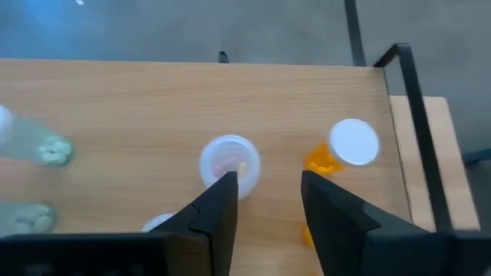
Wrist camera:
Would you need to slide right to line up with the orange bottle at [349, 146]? Yes
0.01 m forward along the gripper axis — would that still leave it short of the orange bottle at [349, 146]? Yes
